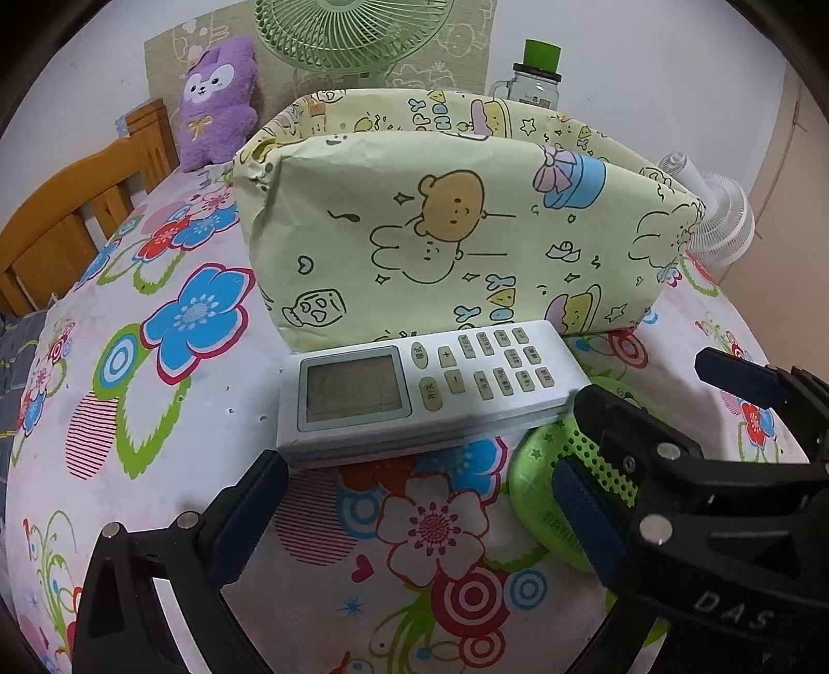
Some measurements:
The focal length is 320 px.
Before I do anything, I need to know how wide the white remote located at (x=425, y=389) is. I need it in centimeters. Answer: 4.4 cm
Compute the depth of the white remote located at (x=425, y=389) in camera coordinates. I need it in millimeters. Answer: 110 mm
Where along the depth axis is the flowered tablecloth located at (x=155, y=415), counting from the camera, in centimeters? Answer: 11.9 cm
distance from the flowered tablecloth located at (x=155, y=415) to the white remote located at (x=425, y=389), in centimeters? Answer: 13.8 cm
